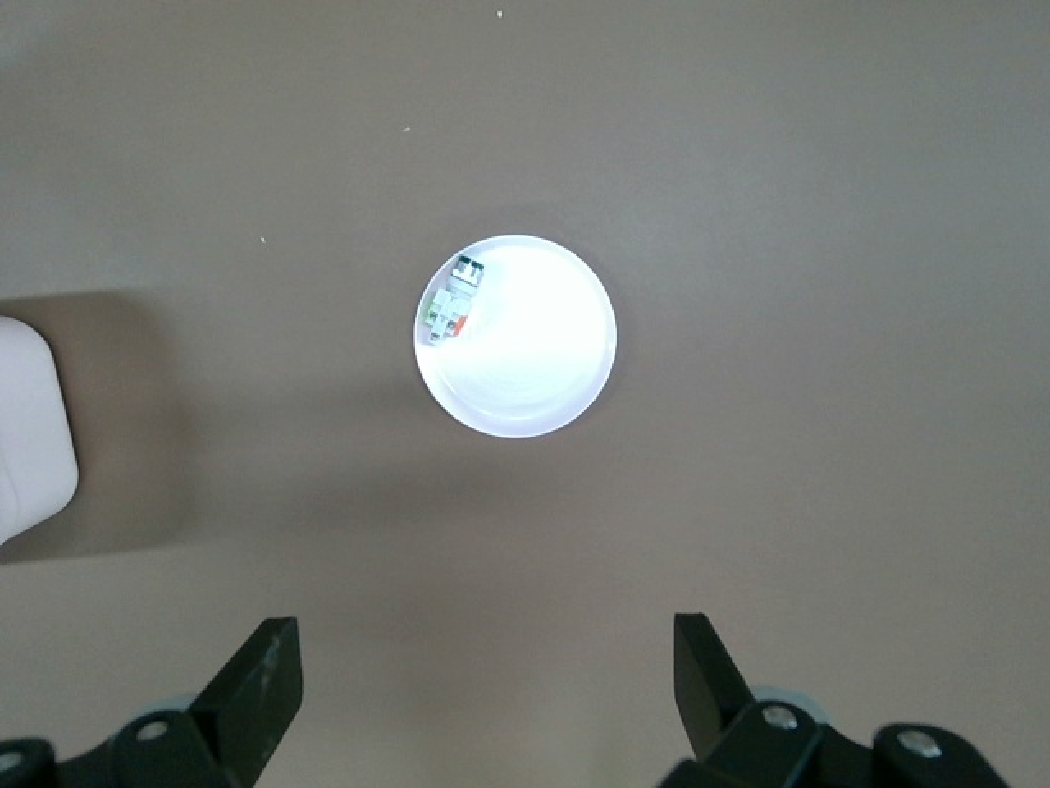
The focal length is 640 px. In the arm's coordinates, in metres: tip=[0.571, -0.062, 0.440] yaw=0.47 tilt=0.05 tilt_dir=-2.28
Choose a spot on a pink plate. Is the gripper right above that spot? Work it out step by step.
Pink plate: pixel (542, 376)
Going straight down, the gripper lands at: (534, 397)
Offset right in the picture ≈ 0.008 m
Offset up in the picture ≈ 0.020 m
Picture right, in the arm's axes = (cos(yaw), sin(yaw)) = (cos(0.47), sin(0.47)) = (0.892, 0.453)
Picture up, in the arm's axes = (-sin(yaw), cos(yaw)) = (-0.453, 0.892)
Move = offset right × picture right + offset up × picture up = 0.008 × (0.892, 0.453) + 0.020 × (-0.453, 0.892) = (-0.002, 0.021) m
Target = tip + move = (0.571, -0.062) + (-0.002, 0.021) = (0.569, -0.041) m
Distance to move = √((-0.002)² + 0.021²) = 0.021 m
Lined up (within 0.02 m)? 0.021 ≥ 0.02, so no
